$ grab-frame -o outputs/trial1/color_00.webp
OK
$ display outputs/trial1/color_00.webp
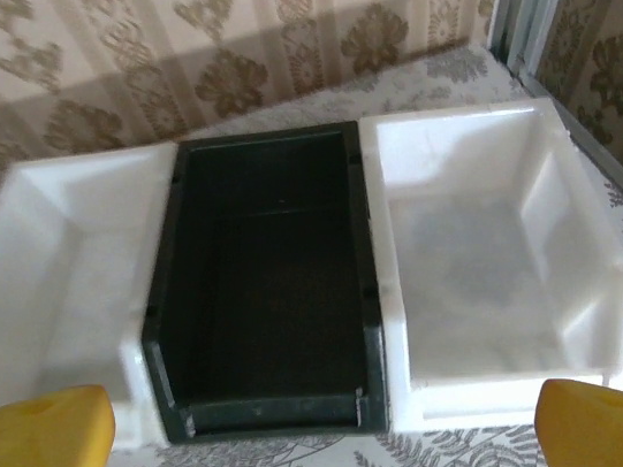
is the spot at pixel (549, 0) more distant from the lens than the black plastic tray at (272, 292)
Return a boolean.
true

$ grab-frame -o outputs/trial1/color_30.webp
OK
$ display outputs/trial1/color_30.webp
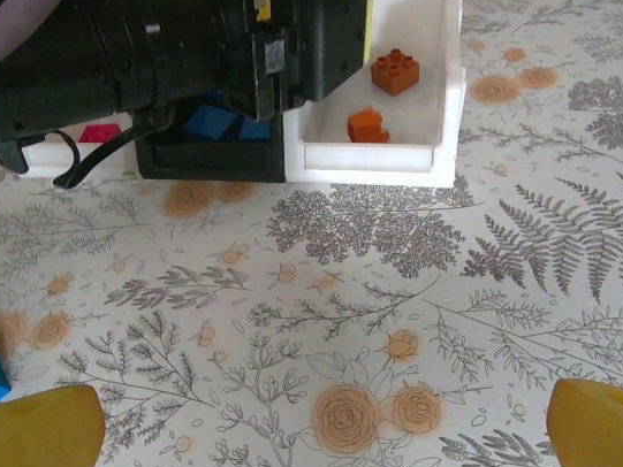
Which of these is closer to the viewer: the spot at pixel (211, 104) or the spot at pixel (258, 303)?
spot at pixel (258, 303)

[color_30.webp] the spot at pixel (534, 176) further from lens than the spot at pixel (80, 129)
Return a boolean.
false

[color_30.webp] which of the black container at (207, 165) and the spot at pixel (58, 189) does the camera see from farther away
spot at pixel (58, 189)

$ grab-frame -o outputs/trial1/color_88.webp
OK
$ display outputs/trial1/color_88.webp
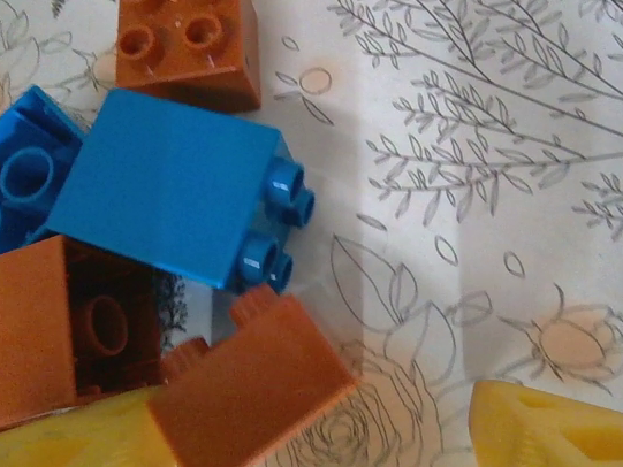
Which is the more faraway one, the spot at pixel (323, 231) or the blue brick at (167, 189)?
spot at pixel (323, 231)

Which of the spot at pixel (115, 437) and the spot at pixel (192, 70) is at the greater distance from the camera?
spot at pixel (192, 70)

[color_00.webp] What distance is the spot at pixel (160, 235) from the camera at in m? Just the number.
0.260

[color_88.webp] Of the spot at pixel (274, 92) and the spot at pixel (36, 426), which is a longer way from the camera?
spot at pixel (274, 92)

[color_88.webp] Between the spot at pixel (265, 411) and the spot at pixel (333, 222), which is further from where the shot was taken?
spot at pixel (333, 222)

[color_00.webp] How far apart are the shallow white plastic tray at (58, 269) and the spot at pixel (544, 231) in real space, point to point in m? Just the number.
0.344

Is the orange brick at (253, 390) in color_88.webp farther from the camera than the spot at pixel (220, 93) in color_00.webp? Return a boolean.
false

